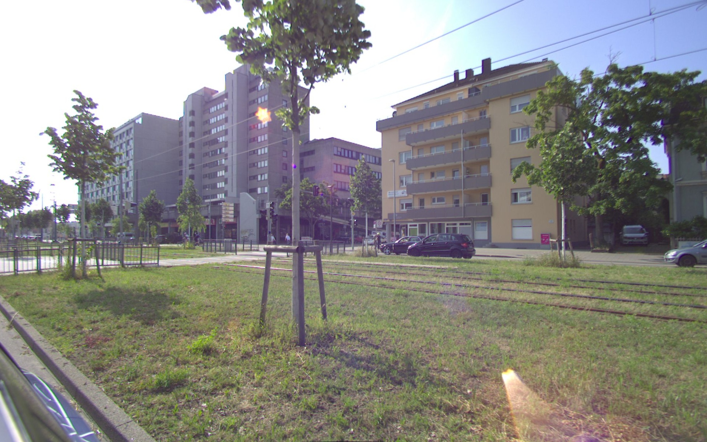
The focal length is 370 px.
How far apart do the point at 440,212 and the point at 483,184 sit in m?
5.22

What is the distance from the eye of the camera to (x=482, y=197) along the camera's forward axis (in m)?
37.5

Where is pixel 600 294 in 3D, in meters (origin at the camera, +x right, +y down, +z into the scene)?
(5.60, 1.62, 8.16)

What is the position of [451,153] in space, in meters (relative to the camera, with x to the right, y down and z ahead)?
(10.70, -6.64, 37.91)

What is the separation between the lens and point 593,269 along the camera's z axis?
43.7 feet

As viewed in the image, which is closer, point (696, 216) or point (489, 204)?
point (696, 216)

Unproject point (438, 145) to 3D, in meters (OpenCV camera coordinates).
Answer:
(9.95, -8.00, 40.60)

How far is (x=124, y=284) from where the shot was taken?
9.42 meters

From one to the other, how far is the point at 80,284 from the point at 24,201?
904 inches

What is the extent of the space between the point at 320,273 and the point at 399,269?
3.25 metres

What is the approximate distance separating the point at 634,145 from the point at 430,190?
1830 cm

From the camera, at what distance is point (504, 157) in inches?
1355

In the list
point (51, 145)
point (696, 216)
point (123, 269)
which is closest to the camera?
point (51, 145)

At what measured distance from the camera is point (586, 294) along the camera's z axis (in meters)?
8.31

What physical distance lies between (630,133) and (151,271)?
31.8m

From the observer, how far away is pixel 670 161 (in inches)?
1254

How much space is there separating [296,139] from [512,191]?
33340mm

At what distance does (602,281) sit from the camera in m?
10.1

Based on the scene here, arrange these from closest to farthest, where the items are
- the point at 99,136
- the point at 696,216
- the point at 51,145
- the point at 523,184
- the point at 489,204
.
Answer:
1. the point at 51,145
2. the point at 99,136
3. the point at 696,216
4. the point at 523,184
5. the point at 489,204

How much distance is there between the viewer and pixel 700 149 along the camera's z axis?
22.4m

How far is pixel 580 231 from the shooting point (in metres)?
38.9

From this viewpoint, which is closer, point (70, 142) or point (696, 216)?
point (70, 142)

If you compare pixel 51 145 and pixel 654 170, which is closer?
pixel 51 145
